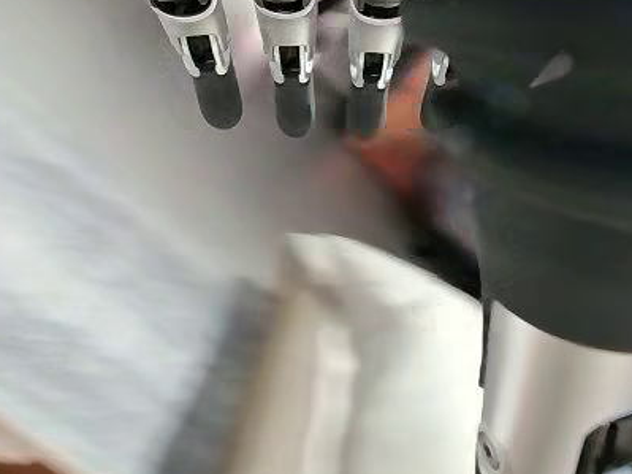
distance from the spot at (525, 241) to the spot at (482, 211)? Measure in cm.
0.8
distance from the spot at (618, 3) to the spot at (618, 349)? Measure in cm.
4.1
distance from the spot at (2, 390) to the spot at (613, 355)? Measure in cm.
70.4
Give me the range from the camera to the spot at (2, 390). Measure in cm.
60.2
